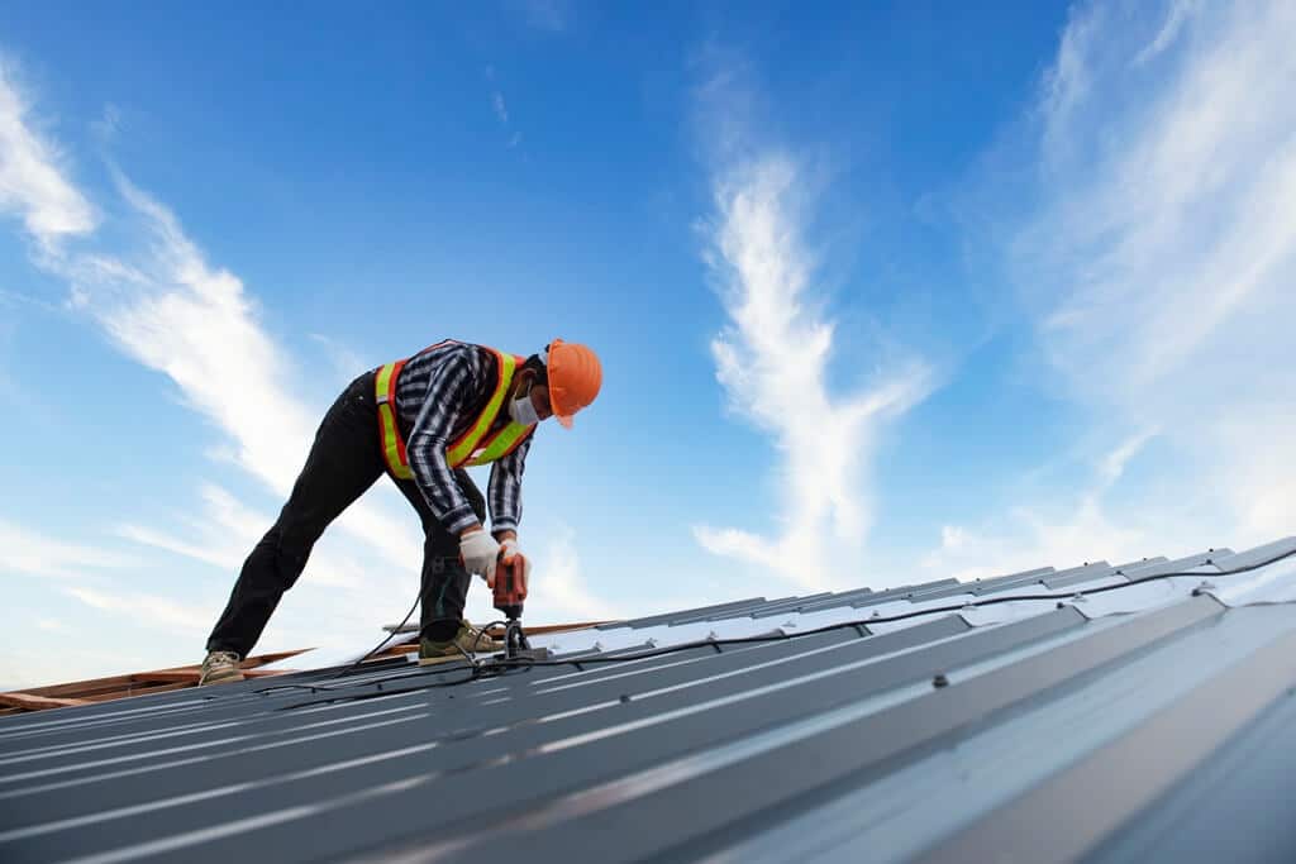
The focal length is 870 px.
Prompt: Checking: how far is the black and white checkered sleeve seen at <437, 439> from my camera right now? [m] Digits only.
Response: 2.4

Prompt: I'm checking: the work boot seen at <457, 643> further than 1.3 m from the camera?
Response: Yes

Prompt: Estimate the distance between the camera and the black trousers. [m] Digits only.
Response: 2.7

